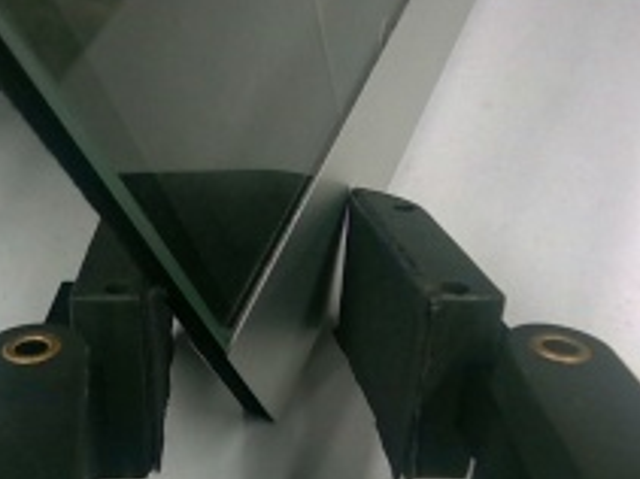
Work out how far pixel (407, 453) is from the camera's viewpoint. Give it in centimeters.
Around 8.1 cm
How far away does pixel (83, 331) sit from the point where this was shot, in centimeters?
Around 7.1 cm
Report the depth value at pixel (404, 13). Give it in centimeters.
Around 10.7 cm
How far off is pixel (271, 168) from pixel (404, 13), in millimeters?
Around 40 mm
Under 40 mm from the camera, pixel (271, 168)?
No
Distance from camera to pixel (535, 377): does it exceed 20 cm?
No
